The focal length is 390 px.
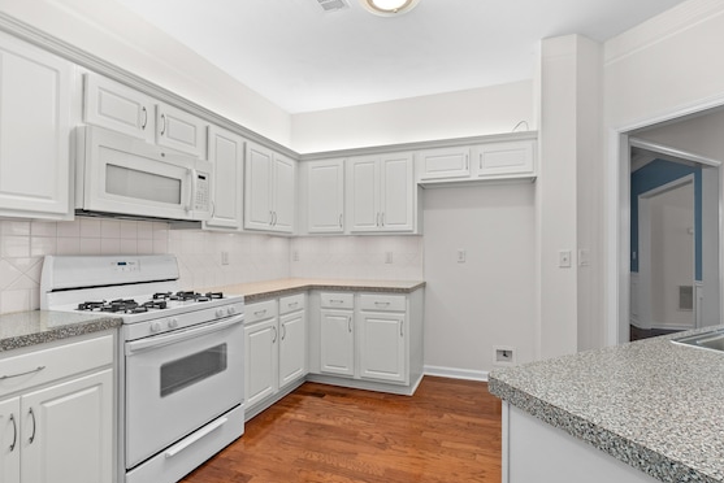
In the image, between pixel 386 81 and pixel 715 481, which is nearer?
pixel 715 481

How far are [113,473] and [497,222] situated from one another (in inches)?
127

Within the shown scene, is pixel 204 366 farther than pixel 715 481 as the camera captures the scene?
Yes

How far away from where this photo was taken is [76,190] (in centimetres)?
197

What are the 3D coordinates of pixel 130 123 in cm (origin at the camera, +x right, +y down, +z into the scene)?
(-131, -66, 224)

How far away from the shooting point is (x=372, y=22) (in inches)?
104

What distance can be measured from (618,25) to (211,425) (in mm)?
3721

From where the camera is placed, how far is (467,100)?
3.69 metres

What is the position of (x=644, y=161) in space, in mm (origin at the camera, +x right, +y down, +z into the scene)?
(3739, -1058, 5008)

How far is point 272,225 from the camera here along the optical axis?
3.48 meters

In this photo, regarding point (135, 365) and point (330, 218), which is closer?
point (135, 365)

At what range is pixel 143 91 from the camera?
2.32m

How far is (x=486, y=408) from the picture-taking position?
9.61 feet

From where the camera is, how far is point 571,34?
277cm

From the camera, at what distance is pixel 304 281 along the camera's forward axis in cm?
388

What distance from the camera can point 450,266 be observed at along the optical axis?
371 cm

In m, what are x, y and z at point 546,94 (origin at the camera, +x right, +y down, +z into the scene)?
(1.38, -1.10, 2.85)

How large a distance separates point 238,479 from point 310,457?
0.41m

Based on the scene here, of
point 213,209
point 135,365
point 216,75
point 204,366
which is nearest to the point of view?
point 135,365

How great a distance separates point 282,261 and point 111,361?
2.40 metres

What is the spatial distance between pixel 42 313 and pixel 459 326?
3.07 meters

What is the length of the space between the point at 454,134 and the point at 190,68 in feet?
7.67

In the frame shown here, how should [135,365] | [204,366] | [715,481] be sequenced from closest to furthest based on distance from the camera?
[715,481] < [135,365] < [204,366]
